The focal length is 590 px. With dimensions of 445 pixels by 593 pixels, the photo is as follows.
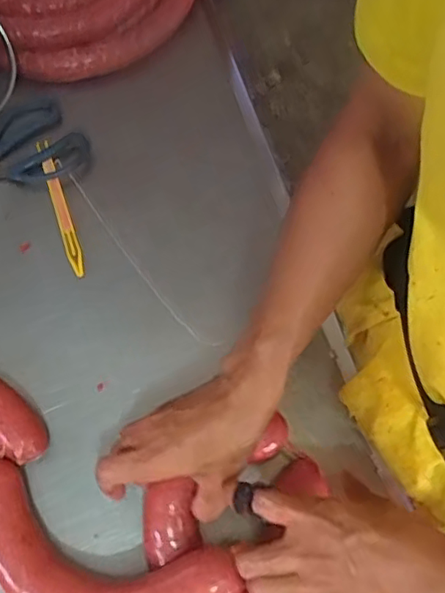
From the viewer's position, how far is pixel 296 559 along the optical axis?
0.429 metres

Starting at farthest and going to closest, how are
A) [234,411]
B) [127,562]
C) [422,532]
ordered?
[127,562] > [234,411] > [422,532]

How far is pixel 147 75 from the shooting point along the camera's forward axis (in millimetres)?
742

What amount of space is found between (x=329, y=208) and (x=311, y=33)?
162.5cm

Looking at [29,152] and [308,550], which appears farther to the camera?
[29,152]

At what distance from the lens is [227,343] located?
59.0 cm

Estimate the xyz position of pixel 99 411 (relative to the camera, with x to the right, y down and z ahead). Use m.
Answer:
(-0.118, 0.108, 0.561)

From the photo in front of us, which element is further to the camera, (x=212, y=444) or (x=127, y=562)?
(x=127, y=562)

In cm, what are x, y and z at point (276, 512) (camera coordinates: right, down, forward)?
(3.6, 14.8, 43.0)

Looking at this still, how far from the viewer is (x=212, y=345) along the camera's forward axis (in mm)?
590

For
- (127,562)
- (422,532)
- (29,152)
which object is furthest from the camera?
(29,152)

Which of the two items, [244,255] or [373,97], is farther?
[244,255]

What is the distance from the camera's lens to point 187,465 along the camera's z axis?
460 millimetres

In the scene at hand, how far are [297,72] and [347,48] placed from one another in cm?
17.8

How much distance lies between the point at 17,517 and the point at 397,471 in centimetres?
30.9

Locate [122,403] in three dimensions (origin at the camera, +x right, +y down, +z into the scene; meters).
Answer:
(-0.097, 0.101, 0.567)

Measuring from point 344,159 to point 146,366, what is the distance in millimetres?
278

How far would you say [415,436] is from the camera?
1.581 feet

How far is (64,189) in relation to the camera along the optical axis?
2.136 feet

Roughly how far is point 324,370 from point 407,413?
0.428ft

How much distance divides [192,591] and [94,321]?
0.839 feet

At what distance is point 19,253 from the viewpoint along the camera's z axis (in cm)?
60.1

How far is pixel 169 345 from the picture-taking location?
1.932ft
